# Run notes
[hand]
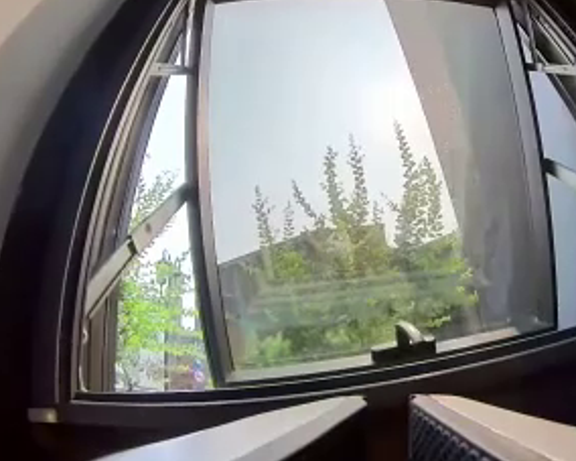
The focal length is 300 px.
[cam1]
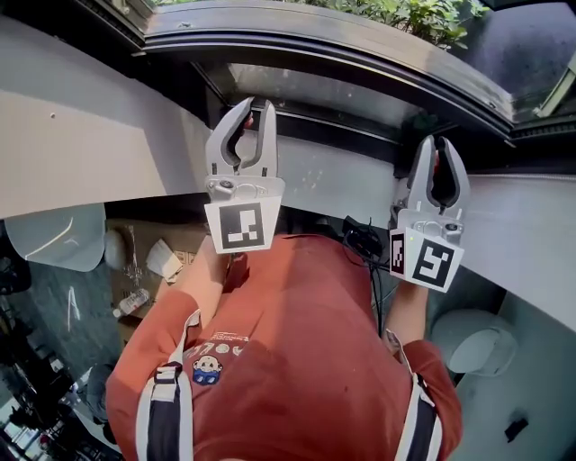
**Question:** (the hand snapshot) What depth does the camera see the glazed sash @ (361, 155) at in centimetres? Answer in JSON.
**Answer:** {"estimate_cm": 55.6}

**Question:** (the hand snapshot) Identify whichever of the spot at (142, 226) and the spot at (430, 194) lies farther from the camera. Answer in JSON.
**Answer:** {"estimate": "spot at (430, 194)"}

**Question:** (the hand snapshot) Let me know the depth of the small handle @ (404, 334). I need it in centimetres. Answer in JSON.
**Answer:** {"estimate_cm": 50.3}

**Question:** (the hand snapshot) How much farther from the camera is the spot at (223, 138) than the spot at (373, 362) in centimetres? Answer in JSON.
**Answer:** {"estimate_cm": 9.2}

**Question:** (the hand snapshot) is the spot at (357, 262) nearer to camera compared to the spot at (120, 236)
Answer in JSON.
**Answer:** {"estimate": false}

